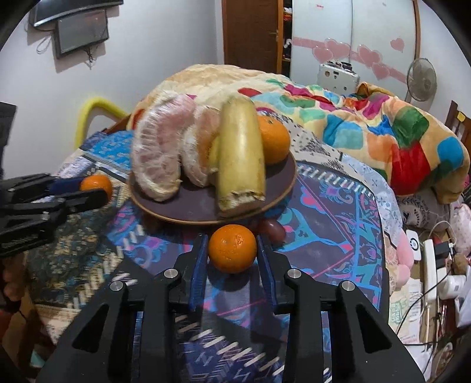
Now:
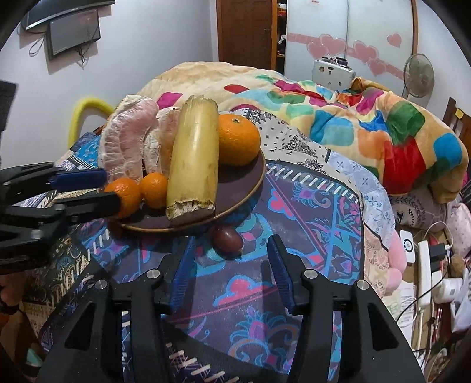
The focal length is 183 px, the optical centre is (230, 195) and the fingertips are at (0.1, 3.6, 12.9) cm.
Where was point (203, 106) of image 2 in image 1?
[245, 105]
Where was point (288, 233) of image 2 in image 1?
[321, 225]
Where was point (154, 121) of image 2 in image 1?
[191, 118]
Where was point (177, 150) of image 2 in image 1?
[228, 145]
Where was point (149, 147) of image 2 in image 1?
[187, 142]
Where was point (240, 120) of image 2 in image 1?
[273, 121]
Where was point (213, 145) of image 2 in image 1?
[259, 142]
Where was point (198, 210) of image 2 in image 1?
[253, 201]
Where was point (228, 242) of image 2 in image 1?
[273, 233]
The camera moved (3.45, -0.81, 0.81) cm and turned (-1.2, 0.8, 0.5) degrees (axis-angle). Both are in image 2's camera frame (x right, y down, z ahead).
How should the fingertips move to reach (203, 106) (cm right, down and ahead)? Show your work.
Same point in image 1: (245, 105)
Lens distortion: too large to triangulate
Depth ≈ 14.2 cm
Right of the camera ≈ -2.3 cm
Down from the camera ≈ -7.6 cm
From the fingertips = (right, down, depth) - fingertips = (-2.3, -7.6, 14.2) - (0.1, 3.6, 12.9) = (-2.4, -11.2, 1.3) cm
Between the fingers? no
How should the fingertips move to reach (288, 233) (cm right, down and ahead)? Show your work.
Same point in image 1: (321, 225)
Lens distortion: too large to triangulate
Depth ≈ 15.0 cm
Right of the camera ≈ 5.1 cm
Down from the camera ≈ 3.3 cm
From the fingertips = (right, down, depth) - fingertips = (5.1, 3.3, 15.0) - (0.1, 3.6, 12.9) = (5.0, -0.3, 2.1) cm
Between the fingers? no
